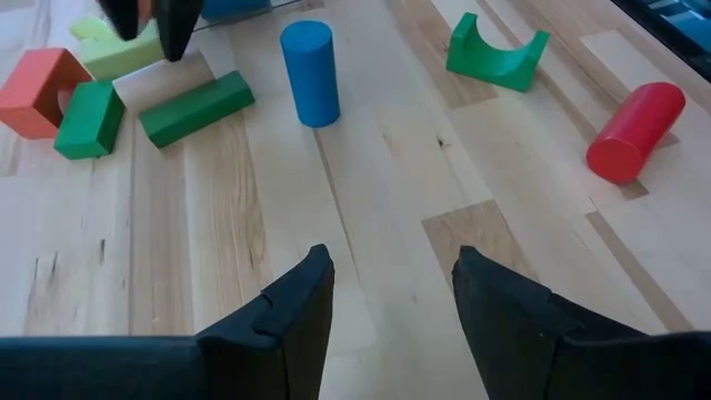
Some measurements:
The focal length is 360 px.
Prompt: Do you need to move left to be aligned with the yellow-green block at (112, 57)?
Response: yes

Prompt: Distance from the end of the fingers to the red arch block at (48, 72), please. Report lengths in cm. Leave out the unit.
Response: 28.3

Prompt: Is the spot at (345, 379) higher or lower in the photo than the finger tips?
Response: lower

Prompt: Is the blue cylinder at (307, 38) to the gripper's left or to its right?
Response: left

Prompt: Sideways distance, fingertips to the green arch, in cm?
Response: 9.2 to the right

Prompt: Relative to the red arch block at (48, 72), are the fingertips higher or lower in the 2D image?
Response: lower

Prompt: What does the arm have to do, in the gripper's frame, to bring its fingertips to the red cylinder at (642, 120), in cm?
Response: 15.0 to the right; 3.1 up; 10.9 forward

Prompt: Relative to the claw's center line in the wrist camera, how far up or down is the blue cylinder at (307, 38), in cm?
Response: 7.4 up

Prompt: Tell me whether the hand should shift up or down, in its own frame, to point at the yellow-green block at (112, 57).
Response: up

